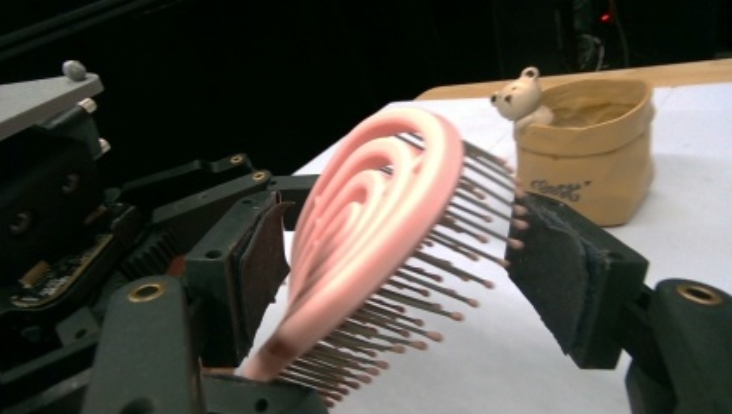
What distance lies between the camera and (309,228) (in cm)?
12.5

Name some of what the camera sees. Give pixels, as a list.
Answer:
- brush (372, 233)

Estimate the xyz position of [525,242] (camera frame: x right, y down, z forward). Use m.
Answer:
(0.040, 0.009, 0.093)

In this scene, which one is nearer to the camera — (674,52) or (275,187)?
(275,187)

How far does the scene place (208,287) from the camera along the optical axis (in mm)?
70

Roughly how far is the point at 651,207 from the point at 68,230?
1.015ft

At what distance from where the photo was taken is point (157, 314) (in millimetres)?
60

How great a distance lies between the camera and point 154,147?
3.318 feet

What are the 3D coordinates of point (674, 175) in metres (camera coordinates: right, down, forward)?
(0.215, -0.023, 0.257)

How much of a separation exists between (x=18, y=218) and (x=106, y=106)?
3.347 feet

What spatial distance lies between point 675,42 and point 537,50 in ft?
1.624

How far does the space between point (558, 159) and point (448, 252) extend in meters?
0.102

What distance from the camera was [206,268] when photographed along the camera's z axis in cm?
7.0

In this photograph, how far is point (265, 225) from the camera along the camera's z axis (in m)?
0.089

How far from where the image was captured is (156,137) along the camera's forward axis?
1.008 m

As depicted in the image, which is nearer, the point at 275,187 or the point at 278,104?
the point at 275,187

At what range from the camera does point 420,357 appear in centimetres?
22.0

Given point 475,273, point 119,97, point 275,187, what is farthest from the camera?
point 119,97
